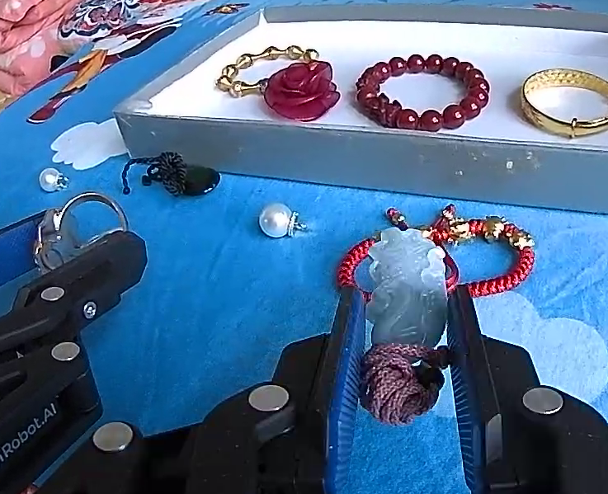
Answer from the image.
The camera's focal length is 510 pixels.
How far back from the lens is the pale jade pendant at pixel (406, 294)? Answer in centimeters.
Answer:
12.2 centimeters
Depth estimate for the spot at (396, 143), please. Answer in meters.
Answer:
0.199 meters
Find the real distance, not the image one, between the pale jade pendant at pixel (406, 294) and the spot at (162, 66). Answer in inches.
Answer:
14.2 inches
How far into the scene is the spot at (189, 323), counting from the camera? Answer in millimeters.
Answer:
186 millimeters
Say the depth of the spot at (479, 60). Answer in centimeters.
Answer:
29.3 centimeters
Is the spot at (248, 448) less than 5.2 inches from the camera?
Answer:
Yes
